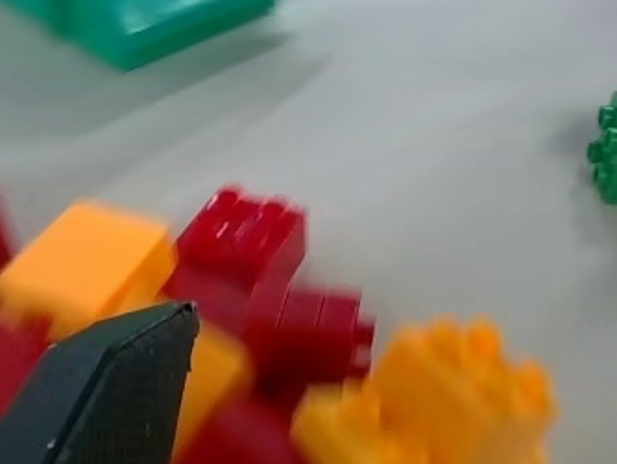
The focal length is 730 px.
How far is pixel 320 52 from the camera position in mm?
345

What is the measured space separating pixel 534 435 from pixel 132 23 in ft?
0.75

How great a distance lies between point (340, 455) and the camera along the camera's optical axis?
0.14m

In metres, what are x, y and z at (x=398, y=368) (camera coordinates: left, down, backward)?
(-0.018, 0.028, -0.145)

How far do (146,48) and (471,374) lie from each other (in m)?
0.24

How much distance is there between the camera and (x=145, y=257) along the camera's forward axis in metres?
0.18

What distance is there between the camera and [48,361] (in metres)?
0.08

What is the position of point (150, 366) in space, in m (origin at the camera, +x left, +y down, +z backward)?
(0.018, 0.016, -0.087)

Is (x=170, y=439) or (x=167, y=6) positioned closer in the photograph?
(x=170, y=439)

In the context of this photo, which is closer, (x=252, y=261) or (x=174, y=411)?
(x=174, y=411)

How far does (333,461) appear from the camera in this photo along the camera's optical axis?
137mm

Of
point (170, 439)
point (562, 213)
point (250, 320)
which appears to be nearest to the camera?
point (170, 439)

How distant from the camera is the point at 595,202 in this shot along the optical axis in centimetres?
25.3

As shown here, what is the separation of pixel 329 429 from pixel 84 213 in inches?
3.70

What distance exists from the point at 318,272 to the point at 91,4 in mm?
160

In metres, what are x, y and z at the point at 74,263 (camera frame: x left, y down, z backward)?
(0.055, 0.008, -0.180)

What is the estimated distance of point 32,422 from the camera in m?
0.07

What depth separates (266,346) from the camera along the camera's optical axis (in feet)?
0.56

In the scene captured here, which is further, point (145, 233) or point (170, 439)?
point (145, 233)

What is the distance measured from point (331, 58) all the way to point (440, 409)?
232 mm

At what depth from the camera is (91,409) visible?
0.07m

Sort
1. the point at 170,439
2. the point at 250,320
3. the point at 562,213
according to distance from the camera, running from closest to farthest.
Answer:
the point at 170,439 → the point at 250,320 → the point at 562,213

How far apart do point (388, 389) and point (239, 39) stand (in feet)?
0.81
